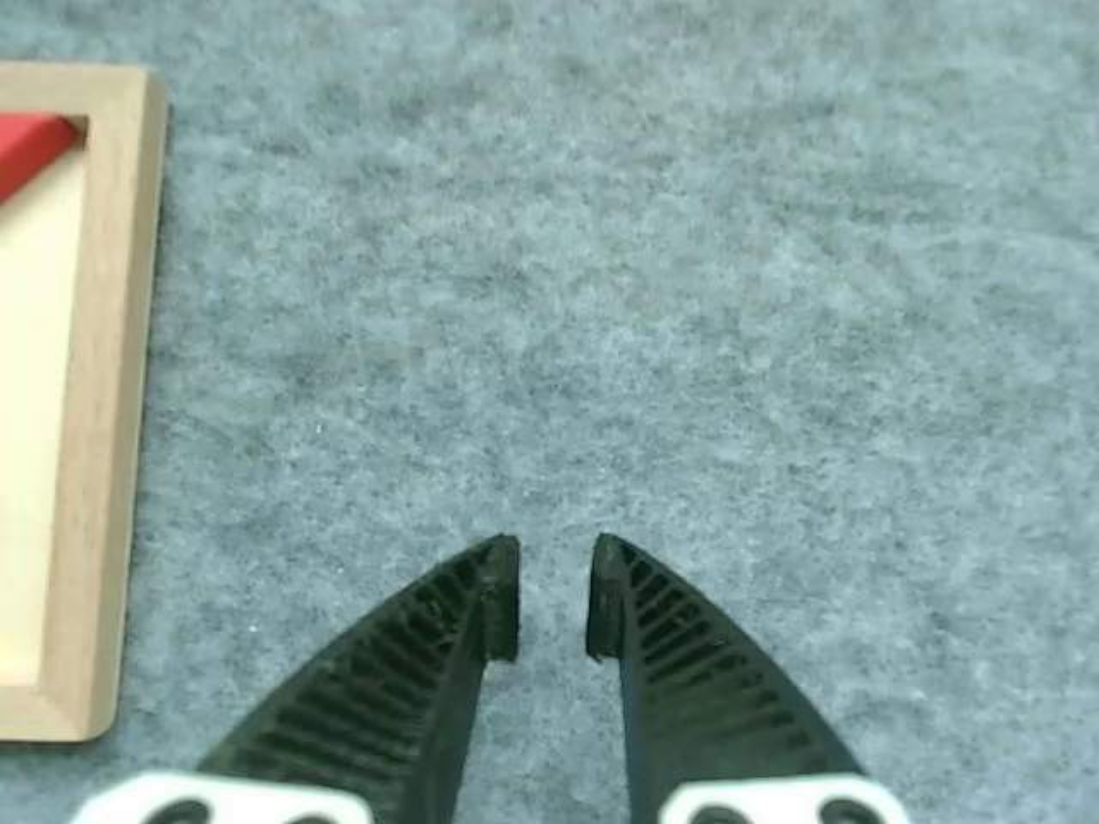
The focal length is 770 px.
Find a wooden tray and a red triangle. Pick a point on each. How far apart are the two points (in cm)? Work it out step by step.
Wooden tray: at (78, 227), depth ≈ 14.5 cm
Red triangle: at (31, 138), depth ≈ 14.0 cm
Gap across the image ≈ 1.7 cm
Depth gap = 14.5 - 14.0 = 0.5 cm
Total distance = sqrt(gap across the image^2 + depth gap^2) = sqrt(1.7^2 + 0.5^2) = 1.8 cm
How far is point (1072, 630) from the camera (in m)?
0.147
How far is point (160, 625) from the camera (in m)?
0.141
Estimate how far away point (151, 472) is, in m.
0.144
